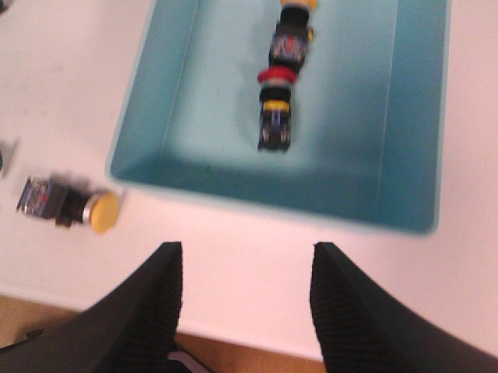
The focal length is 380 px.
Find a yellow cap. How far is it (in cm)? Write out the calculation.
Pixel: (104, 211)
Opposite edges: (104, 193), (104, 231)
Size in the image = 231 - 193 = 38 px
Physical size ≈ 3.6 cm
Depth = focal length × physical size / size in the image = 380 × 3.6 / 38 = 36.0 cm
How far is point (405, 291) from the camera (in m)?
0.357
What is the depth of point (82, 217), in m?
0.338
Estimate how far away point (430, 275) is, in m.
0.360
